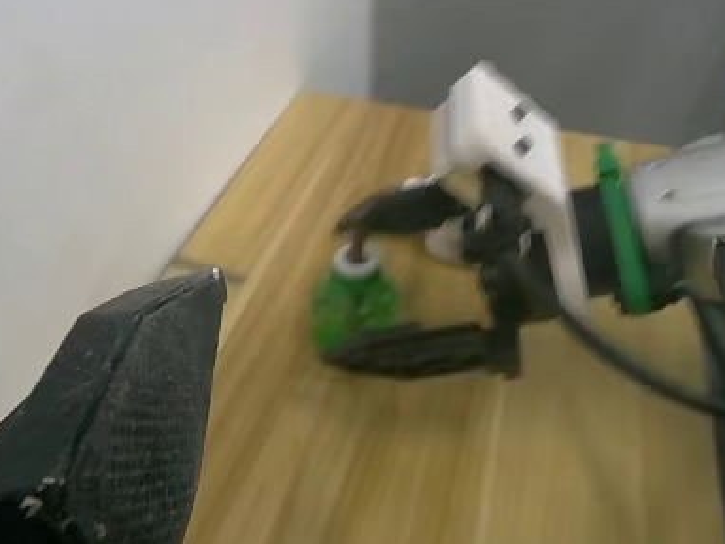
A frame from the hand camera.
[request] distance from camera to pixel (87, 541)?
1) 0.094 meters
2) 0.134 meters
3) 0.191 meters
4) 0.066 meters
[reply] 4)
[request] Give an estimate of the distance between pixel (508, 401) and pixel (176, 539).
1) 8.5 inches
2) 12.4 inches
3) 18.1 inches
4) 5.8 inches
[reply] 2)
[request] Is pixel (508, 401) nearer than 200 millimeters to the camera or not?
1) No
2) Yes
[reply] 1)
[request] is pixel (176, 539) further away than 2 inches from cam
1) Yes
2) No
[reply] 1)
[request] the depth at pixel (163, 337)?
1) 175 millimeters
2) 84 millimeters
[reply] 2)
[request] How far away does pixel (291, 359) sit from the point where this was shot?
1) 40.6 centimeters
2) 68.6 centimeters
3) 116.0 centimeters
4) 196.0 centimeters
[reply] 1)
